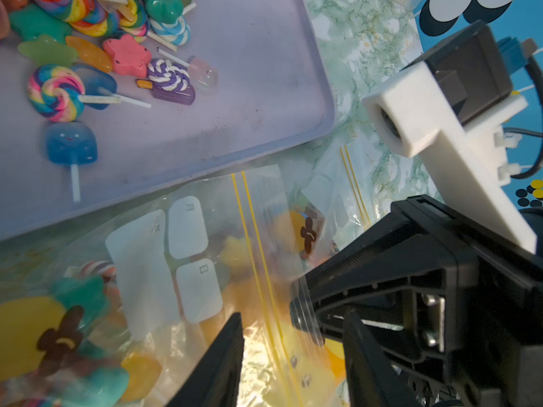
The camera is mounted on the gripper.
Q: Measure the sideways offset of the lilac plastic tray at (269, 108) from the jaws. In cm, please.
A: 2 centimetres left.
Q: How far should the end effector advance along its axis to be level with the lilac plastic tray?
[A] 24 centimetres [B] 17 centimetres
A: B
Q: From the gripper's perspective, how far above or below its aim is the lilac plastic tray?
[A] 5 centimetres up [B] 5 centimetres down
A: A
